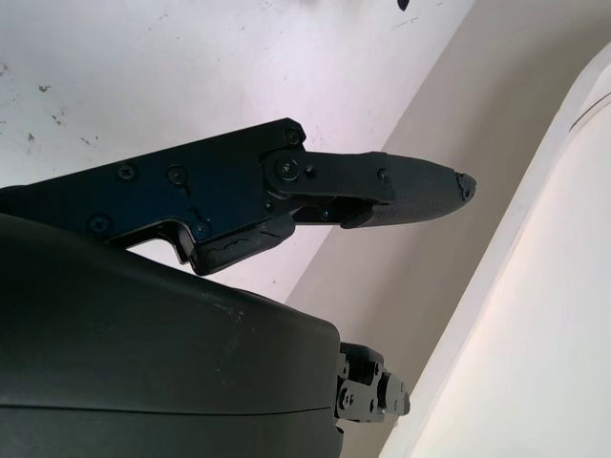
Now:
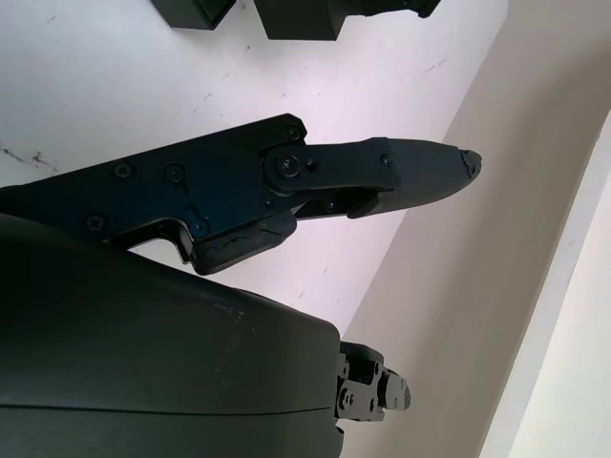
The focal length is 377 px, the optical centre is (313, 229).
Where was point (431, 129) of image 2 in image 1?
[399, 89]
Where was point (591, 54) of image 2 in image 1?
[562, 28]
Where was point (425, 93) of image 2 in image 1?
[395, 49]
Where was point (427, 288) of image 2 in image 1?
[382, 241]
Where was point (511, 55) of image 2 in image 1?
[486, 21]
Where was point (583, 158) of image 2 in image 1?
[541, 129]
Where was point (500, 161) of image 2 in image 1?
[464, 125]
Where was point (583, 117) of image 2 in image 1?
[546, 90]
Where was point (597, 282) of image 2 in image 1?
[539, 247]
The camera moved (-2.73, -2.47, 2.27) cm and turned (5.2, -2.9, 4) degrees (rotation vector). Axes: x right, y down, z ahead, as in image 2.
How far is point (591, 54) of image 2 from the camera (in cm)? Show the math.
Match in image 1: (562, 28)
Lens distortion: small
With the camera's turn undone = (562, 28) rotated by (-5.2, 2.9, -4) degrees = (565, 47)
Disparity in x = 565 − 591 = -26 px
Pixels from centre = 565 − 313 = 252 px
Depth = (focal length × move right − pixels from centre × move ahead) ÷ disparity = (377 × (-2.73) − 252 × 2.27) ÷ (-26) = (-1029.21 − 572.04) ÷ (-26) = -1601.25 ÷ (-26) = 61.6 cm
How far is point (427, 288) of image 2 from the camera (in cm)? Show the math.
Match in image 1: (382, 241)
Lens distortion: small
With the camera's turn undone = (382, 241) rotated by (-5.2, 2.9, -4) degrees = (404, 270)
Disparity in x = 404 − 427 = -23 px
Pixels from centre = 404 − 313 = 91 px
Depth = (focal length × move right − pixels from centre × move ahead) ÷ disparity = (377 × (-2.73) − 91 × 2.27) ÷ (-23) = (-1029.21 − 206.57) ÷ (-23) = -1235.78 ÷ (-23) = 53.7 cm
